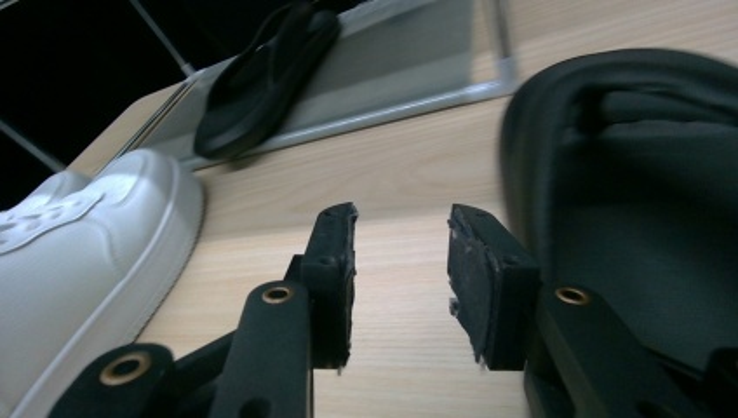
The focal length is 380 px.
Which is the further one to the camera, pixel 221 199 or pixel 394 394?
pixel 221 199

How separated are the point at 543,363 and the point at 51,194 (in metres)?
0.413

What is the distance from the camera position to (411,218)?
0.215m

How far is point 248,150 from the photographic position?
0.337 meters

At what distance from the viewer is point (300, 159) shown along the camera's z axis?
30.9 centimetres

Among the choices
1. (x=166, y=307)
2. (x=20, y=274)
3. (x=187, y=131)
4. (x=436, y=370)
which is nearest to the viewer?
(x=436, y=370)

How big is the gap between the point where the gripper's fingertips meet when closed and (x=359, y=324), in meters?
0.087

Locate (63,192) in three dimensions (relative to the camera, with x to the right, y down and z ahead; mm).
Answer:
(-271, -14, 333)

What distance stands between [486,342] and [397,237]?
132mm

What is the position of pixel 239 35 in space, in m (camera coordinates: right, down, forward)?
(-0.576, -0.773, 1.683)

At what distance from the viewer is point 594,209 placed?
17.0cm

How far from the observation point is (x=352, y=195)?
0.819ft

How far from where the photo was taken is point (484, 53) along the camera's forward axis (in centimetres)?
29.3

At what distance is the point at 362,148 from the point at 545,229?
0.491ft

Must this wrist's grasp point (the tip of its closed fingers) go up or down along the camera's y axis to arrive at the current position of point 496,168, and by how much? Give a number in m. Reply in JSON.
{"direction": "up", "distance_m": 0.029}

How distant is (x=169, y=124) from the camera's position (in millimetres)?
492

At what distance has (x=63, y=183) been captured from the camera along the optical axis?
1.121ft

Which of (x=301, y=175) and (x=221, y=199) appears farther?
(x=221, y=199)

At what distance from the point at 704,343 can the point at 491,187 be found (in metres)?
0.117

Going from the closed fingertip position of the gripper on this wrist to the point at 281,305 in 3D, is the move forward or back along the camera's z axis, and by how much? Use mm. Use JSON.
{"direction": "back", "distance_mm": 46}

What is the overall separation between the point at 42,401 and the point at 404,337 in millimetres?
190

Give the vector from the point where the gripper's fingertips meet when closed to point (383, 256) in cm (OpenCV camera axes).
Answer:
(0.0, 1.9, 9.2)

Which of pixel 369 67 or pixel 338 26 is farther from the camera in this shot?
pixel 338 26

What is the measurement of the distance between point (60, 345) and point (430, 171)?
0.754ft

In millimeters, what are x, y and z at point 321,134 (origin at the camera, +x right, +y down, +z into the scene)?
(-39, -61, 311)

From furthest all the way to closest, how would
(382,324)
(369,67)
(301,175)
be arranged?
(369,67) > (301,175) > (382,324)

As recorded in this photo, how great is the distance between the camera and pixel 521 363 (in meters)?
0.078
